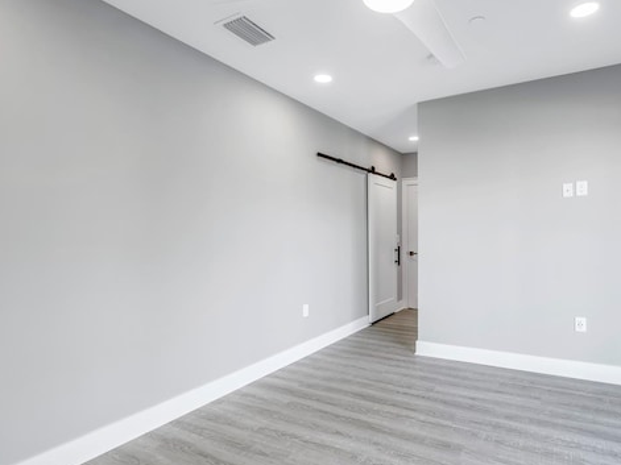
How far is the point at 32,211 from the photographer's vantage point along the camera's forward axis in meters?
2.11

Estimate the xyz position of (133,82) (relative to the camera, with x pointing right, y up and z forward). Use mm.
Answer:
(-1103, 949, 2608)

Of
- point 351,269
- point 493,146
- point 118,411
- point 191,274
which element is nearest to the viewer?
point 118,411

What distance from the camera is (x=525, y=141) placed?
11.0 feet

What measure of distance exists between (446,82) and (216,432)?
11.0 feet

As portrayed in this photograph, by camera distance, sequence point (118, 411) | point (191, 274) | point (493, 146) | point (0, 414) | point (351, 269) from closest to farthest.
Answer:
point (0, 414), point (118, 411), point (191, 274), point (493, 146), point (351, 269)

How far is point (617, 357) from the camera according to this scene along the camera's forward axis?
290 cm

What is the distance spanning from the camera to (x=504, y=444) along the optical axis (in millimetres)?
2111

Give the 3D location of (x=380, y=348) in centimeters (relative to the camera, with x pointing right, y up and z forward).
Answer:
(79, -129, 414)

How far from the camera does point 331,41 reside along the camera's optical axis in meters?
2.77

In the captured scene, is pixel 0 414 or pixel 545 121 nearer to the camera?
pixel 0 414

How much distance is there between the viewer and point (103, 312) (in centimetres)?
238

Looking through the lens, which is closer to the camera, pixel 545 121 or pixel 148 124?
pixel 148 124

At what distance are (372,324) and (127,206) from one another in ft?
12.0

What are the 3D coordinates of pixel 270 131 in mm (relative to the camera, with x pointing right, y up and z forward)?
(-347, 938, 3657)

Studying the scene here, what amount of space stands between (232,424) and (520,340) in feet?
8.52

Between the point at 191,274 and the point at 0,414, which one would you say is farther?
the point at 191,274

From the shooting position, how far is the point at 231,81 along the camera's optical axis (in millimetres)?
3263

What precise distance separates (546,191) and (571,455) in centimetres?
218

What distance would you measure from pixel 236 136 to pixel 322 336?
7.58ft

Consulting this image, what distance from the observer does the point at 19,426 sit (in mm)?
2029

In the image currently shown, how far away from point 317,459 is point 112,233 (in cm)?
178

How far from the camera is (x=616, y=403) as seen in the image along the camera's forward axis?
8.33 feet
